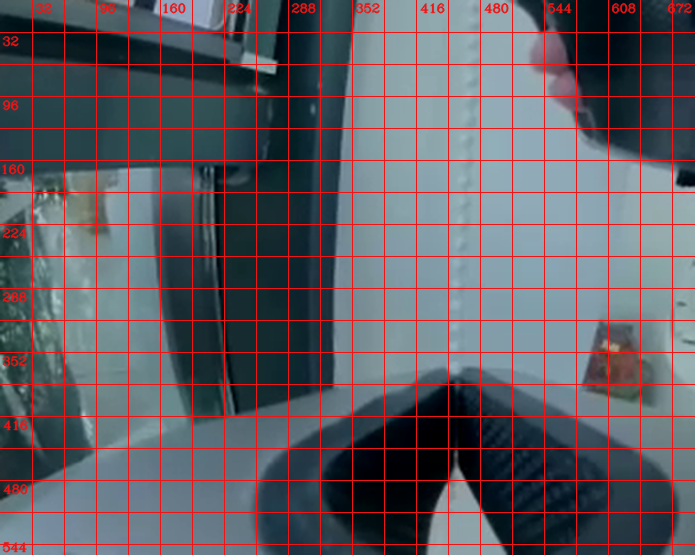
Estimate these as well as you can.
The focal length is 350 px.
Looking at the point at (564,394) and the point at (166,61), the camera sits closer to the point at (564,394).
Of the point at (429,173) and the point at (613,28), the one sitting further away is the point at (429,173).
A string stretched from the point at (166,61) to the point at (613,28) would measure 25.1 centimetres.
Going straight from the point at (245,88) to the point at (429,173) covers 16.4 centimetres.
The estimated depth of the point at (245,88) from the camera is 25.9 centimetres.
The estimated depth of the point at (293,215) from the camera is 29.8 centimetres.
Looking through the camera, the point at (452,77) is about 21.8 centimetres away.
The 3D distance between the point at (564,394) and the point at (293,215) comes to 25.4 centimetres.
